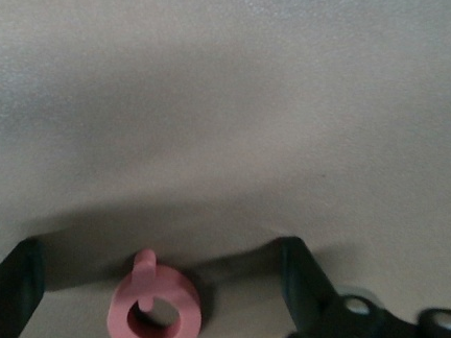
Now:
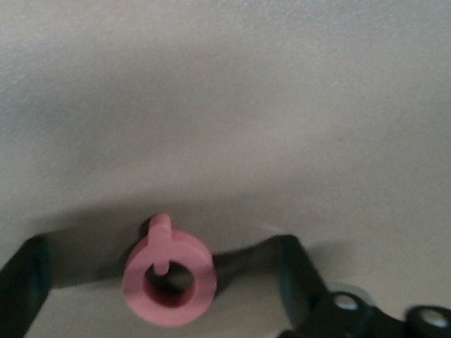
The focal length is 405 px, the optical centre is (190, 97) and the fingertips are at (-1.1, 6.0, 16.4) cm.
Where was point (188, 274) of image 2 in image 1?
[173, 310]
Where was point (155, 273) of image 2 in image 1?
[139, 309]
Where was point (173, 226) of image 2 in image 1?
[158, 262]
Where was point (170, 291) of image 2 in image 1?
[155, 326]
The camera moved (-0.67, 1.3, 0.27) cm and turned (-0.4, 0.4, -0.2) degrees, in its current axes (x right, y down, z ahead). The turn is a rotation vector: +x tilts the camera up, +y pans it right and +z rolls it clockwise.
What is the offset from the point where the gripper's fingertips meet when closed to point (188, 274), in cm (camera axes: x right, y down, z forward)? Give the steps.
Match in image 1: (173, 310)
Lens distortion: small
Without the rotation = (173, 310) rotated by (0.4, -0.4, 0.2) degrees = (169, 306)
Parallax in y = 306 − 274 = 32 px
Pixels from centre = 306 − 97 = 209 px
Depth = (focal length × move down − pixels from centre × move ahead) ÷ parallax = (405 × 1.3 − 209 × 0.27) ÷ 32 = (526.5 − 56.43) ÷ 32 = 470.07 ÷ 32 = 14.7 cm
Right of the camera = (x − centre x) × depth ÷ focal length = (188 − 190) × 14.7 ÷ 405 = -0.1 cm
Down from the camera = (y − centre y) × depth ÷ focal length = (274 − 97) × 14.7 ÷ 405 = 6.4 cm
From the fingertips = (right, down, depth) − fingertips = (-0.1, 6.4, 14.7) − (-1.1, 6.0, 16.4) = (1.0, 0.4, -1.7) cm
If I closed now, would that point be between the fingertips? yes
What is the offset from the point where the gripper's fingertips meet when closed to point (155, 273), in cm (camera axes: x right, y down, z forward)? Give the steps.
Match in image 1: (139, 309)
Lens distortion: small
Without the rotation = (139, 309) rotated by (0.4, -0.4, 0.2) degrees = (136, 305)
Parallax in y = 305 − 273 = 32 px
Pixels from centre = 305 − 97 = 208 px
Depth = (focal length × move down − pixels from centre × move ahead) ÷ parallax = (405 × 1.3 − 208 × 0.27) ÷ 32 = (526.5 − 56.16) ÷ 32 = 470.34 ÷ 32 = 14.7 cm
Right of the camera = (x − centre x) × depth ÷ focal length = (155 − 190) × 14.7 ÷ 405 = -1.3 cm
Down from the camera = (y − centre y) × depth ÷ focal length = (273 − 97) × 14.7 ÷ 405 = 6.4 cm
From the fingertips = (right, down, depth) − fingertips = (-1.3, 6.4, 14.7) − (-1.1, 6.0, 16.4) = (-0.2, 0.4, -1.7) cm
If I closed now, would that point be between the fingertips? yes
